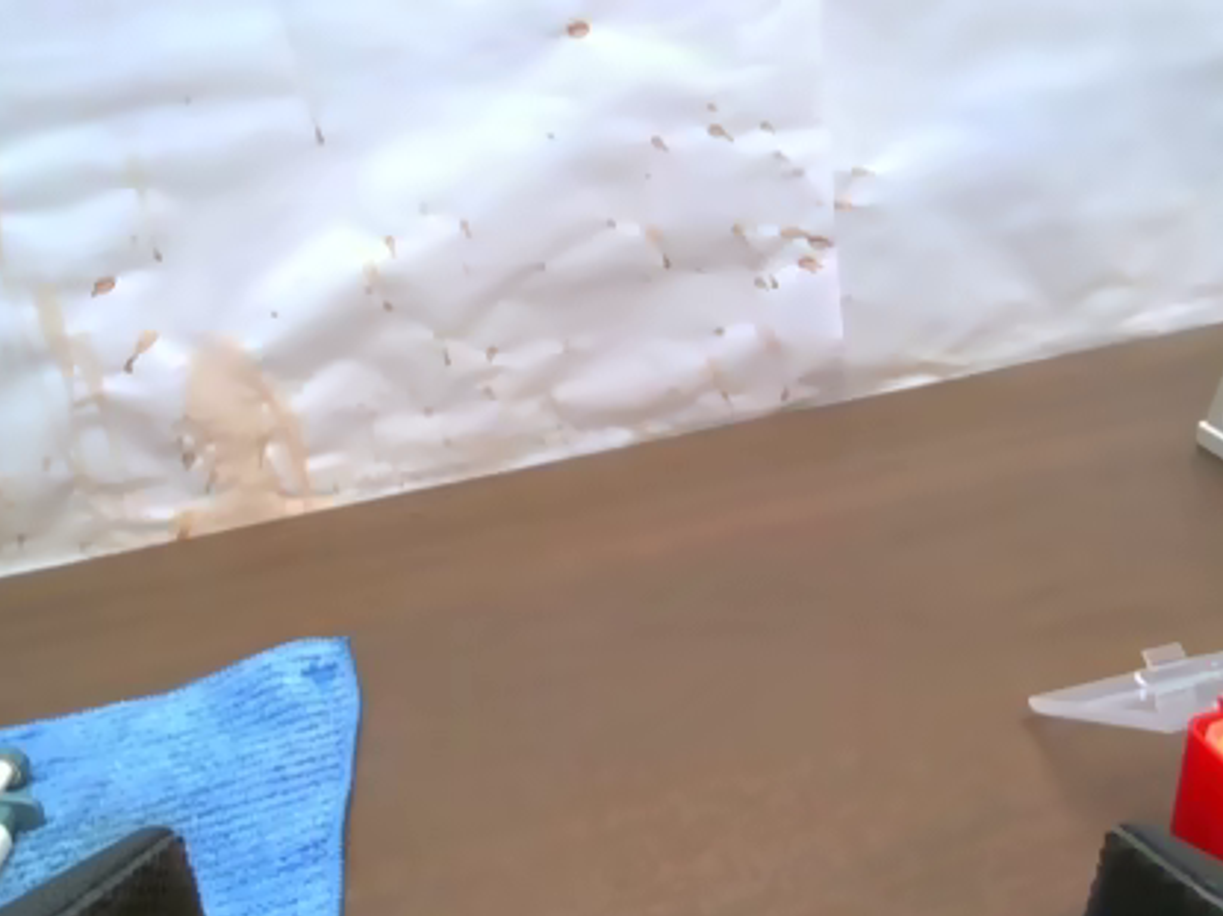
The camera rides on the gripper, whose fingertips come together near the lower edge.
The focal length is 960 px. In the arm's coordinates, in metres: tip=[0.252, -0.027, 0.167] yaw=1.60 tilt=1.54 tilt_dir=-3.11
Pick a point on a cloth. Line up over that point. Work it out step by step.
Cloth: pixel (201, 773)
Going straight down, the gripper lands: below the picture
Error right in the picture ≈ -0.207 m
Error up in the picture ≈ 0.215 m
Picture right, in the arm's axes = (cos(yaw), sin(yaw)) = (cos(1.60), sin(1.60)) = (-0.029, 1.000)
Picture up, in the arm's axes = (-sin(yaw), cos(yaw)) = (-1.000, -0.029)
Move = error right × picture right + error up × picture up = -0.207 × (-0.029, 1.000) + 0.215 × (-1.000, -0.029) = (-0.209, -0.213) m
New position = tip + move = (0.252, -0.027) + (-0.209, -0.213) = (0.043, -0.240) m
Length of the move = √((-0.209)² + (-0.213)²) = 0.298 m
Lined up to begin with (within 0.02 m)? 0.298 ≥ 0.02, so no
